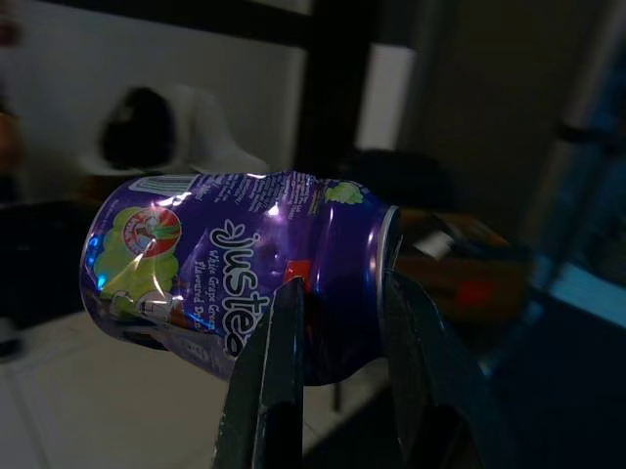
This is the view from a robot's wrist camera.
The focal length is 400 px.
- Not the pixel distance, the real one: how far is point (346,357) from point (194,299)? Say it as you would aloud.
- Four centimetres.
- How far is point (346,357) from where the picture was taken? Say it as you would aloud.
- Eleven centimetres.
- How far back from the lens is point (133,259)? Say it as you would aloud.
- Twelve centimetres.
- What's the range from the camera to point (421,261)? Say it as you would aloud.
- Eighty-nine centimetres.
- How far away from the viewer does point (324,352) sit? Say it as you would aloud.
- Eleven centimetres.
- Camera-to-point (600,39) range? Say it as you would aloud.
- Ninety-nine centimetres.
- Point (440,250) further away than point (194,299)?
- Yes.
